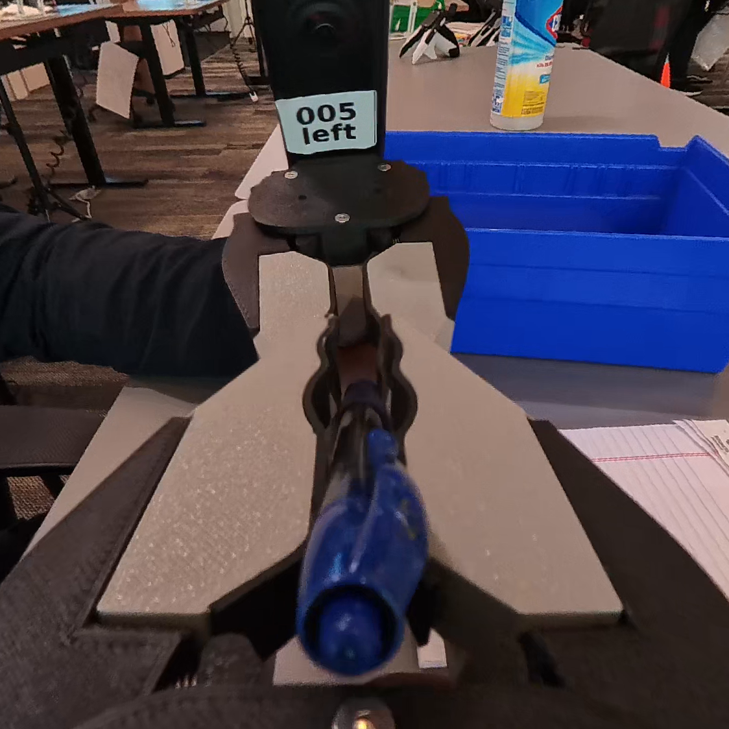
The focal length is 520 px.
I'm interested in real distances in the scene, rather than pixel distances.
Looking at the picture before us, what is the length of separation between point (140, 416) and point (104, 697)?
311 mm

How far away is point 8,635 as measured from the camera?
0.061 metres

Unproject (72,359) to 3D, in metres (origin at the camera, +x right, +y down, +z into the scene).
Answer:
(-0.208, -0.003, 0.371)

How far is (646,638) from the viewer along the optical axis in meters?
0.061

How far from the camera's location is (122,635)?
0.061 m

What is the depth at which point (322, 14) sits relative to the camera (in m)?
0.172

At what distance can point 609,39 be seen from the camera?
81.04 inches

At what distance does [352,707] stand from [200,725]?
0.048ft

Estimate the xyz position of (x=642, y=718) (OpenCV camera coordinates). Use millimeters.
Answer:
(29, 37, 54)

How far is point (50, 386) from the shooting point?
61.75 inches

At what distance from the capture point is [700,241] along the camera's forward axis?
0.963 ft

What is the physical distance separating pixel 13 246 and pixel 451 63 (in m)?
1.315

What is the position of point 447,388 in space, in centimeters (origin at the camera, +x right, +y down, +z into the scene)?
(1.6, 0.5, 10.4)

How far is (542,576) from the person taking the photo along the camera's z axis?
0.223 ft

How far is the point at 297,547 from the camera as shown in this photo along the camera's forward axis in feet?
0.233
